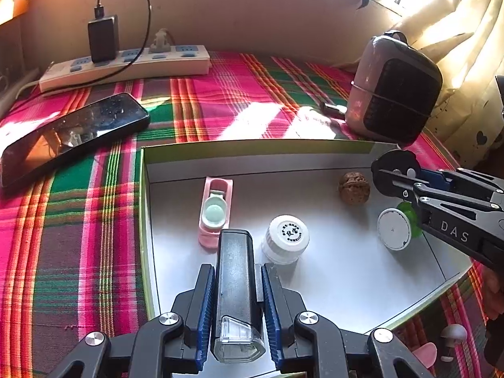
- distance from camera to the pink clip seen at x=217, y=191 (cm): 15.5
- the pink clip seen at x=217, y=191_width (cm): 1.7
- longest extent of the pink clip seen at x=217, y=191 (cm): 4.6
- Distance (the shallow white green-rimmed cardboard tray seen at x=364, y=285, the phone seen at x=115, y=117) (cm): 25.8
